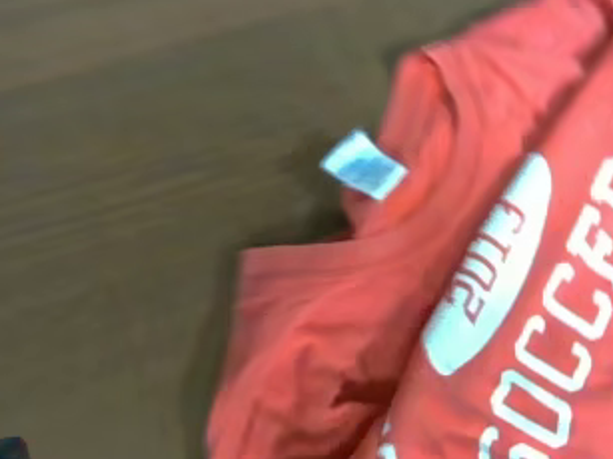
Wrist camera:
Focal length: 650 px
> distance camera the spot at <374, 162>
roughly 37.5 cm
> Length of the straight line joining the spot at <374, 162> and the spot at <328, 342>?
roughly 10.6 cm
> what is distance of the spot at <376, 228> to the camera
roughly 37.2 cm
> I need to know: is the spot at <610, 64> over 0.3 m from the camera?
yes
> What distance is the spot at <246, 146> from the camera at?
roughly 38.9 cm
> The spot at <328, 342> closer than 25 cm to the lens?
no
